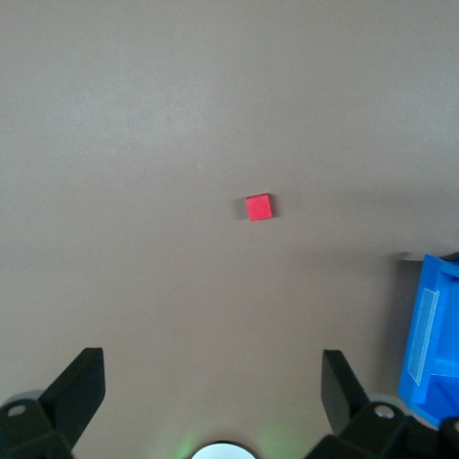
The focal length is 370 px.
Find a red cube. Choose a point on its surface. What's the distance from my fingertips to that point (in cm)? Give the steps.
Where the fingertips would meet: at (213, 373), depth ≈ 16.4 cm
Red cube: at (258, 205), depth ≈ 58.4 cm
Forward = object depth − fingertip depth = 58.4 − 16.4 = 42.0 cm
Right of the fingertips ≈ 4.4 cm
Down from the fingertips ≈ -10.7 cm
Distance = √(forward² + right² + down²) = √(42.0² + 4.4² + (-10.7)²) = 43.6 cm
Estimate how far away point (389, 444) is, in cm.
9.1
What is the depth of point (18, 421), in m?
0.100
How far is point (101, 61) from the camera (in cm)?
57.3
